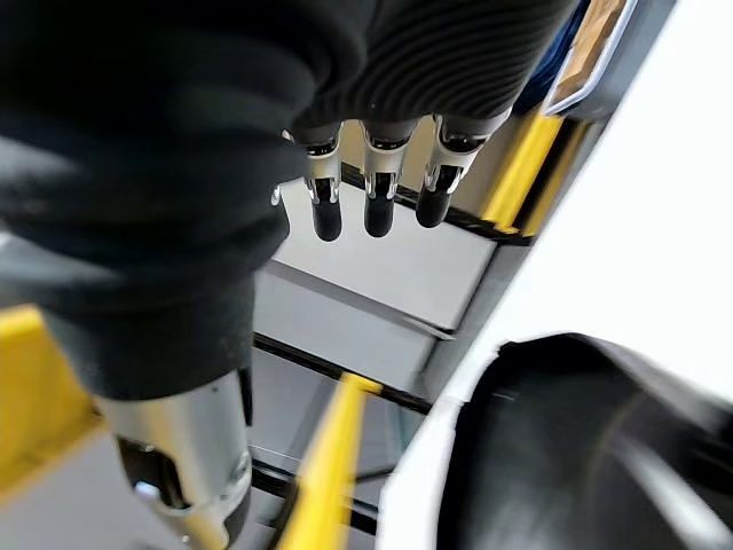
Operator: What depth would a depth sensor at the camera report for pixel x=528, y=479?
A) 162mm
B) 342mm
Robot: A) 162mm
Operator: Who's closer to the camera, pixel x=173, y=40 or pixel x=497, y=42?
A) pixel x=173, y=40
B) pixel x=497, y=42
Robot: A) pixel x=173, y=40
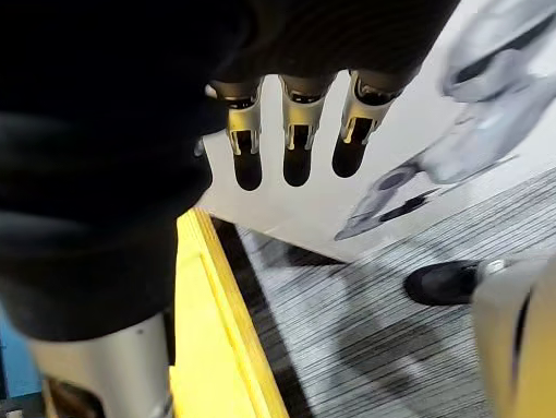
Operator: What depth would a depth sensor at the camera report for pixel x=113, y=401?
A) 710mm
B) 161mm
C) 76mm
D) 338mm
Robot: C) 76mm
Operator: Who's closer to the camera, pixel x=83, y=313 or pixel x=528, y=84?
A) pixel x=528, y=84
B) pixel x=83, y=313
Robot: B) pixel x=83, y=313
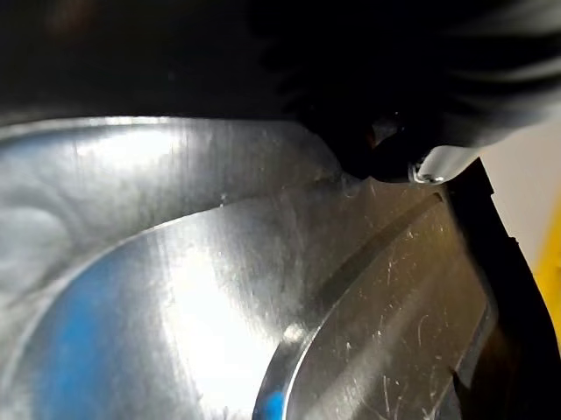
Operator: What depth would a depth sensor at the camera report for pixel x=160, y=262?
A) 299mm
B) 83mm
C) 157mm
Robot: B) 83mm
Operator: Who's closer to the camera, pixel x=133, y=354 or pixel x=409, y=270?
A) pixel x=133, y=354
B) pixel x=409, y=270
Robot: A) pixel x=133, y=354
